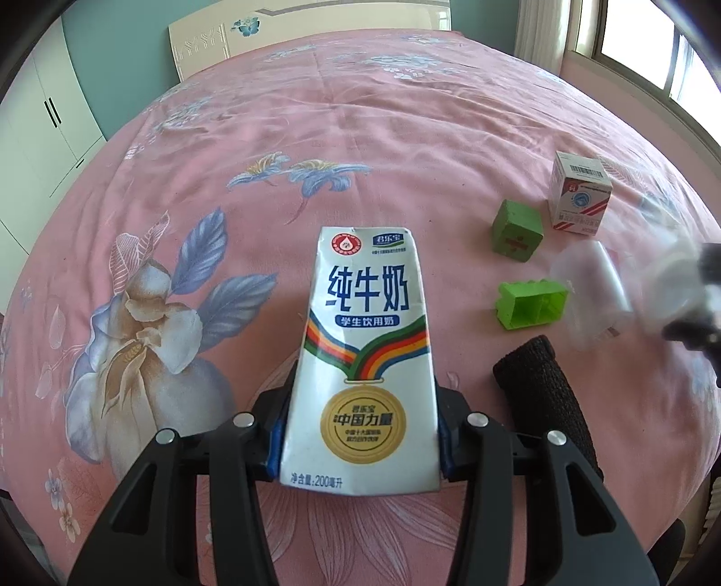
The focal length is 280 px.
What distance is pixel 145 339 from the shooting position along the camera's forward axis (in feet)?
0.502

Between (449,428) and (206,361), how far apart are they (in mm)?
134

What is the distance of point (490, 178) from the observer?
0.215 m

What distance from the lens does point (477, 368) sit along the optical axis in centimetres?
13.4

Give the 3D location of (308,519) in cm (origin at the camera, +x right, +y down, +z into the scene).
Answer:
(-2.5, 10.1, 9.5)

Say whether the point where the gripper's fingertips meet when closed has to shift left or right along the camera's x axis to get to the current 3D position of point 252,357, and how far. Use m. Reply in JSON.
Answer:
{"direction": "left", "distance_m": 0.061}

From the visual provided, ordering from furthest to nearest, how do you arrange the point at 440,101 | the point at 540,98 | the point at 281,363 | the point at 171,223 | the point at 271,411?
the point at 540,98, the point at 440,101, the point at 171,223, the point at 281,363, the point at 271,411

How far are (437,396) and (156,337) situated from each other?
0.184 metres

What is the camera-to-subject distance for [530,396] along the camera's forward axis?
0.099 meters

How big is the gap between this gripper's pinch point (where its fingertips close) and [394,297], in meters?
0.043

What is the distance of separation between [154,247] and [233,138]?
7.48 inches

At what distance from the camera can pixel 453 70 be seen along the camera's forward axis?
0.445 meters

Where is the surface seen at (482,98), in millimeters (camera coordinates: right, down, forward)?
(188, -317, 320)

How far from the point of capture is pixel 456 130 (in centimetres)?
26.2

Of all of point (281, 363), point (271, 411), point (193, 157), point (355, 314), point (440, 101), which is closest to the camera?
point (271, 411)

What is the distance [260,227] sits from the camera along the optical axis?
0.630 ft

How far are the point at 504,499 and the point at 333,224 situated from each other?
0.602 ft

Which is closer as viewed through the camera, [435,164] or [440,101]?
[435,164]

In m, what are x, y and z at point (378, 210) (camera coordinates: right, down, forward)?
(0.011, -0.065, 0.194)

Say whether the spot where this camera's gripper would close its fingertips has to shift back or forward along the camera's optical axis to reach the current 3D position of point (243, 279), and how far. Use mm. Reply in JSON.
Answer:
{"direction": "forward", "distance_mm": 41}

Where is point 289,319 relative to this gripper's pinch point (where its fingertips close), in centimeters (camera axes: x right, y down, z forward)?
(-4.3, -2.3, 2.4)

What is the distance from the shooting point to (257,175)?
8.98 inches

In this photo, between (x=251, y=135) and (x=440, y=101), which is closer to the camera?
(x=251, y=135)

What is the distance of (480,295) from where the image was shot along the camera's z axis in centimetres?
15.8

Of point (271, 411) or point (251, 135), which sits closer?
point (271, 411)

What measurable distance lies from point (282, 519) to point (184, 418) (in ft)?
0.246
